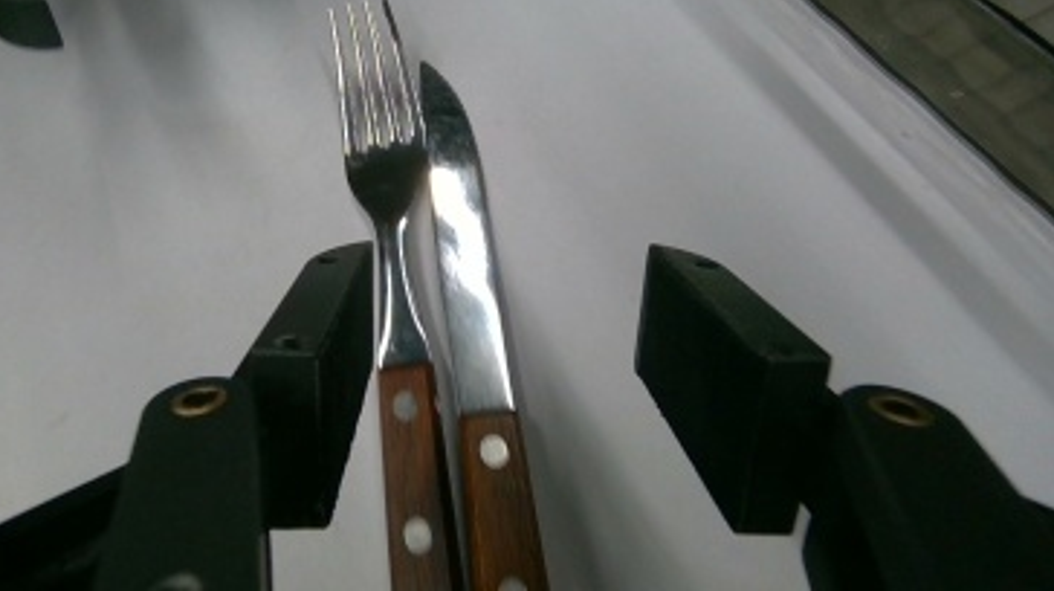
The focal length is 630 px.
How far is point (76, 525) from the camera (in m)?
0.060
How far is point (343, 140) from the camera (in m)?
0.186
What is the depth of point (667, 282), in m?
0.091
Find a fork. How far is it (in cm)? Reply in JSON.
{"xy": [380, 105], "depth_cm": 19.0}
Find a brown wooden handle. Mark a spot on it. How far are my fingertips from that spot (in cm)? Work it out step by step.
Where the fingertips would meet: at (495, 280), depth ≈ 11.2 cm
Brown wooden handle: at (499, 502), depth ≈ 12.9 cm
Ahead = object depth - fingertip depth = 12.9 - 11.2 = 1.7 cm
Right of the fingertips ≈ 0.2 cm
Down from the fingertips ≈ 4.7 cm
Total distance = √(ahead² + right² + down²) = √(1.7² + 0.2² + 4.7²) = 5.0 cm
